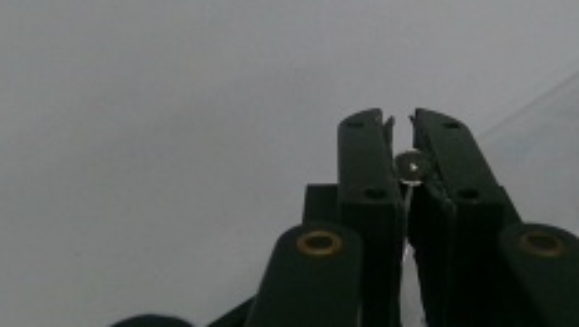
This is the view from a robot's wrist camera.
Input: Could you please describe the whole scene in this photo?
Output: A black two-fingered gripper reaches into view from the lower right, with a small shiny object between its fingertips. Behind it is a plain, pale grey surface with a faint diagonal line on the right. Part of a dark, rounded shape is also visible at the bottom edge.
Input: Looking at this photo, what's the depth of the spot at pixel (x=381, y=56)? [mm] Leave out the unit.
Output: 163
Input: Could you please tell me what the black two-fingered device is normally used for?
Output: Gripping and holding objects.
Input: What's the depth to the spot at pixel (x=275, y=182)? [mm] Leave out the unit.
Output: 151
Input: How much more distant than the spot at pixel (x=358, y=280) is the small metal pin at (x=414, y=162)? [mm] Leave out the unit.
Output: 26
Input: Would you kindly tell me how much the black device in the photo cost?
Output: I'm sorry, but its price can't be told from the photo.
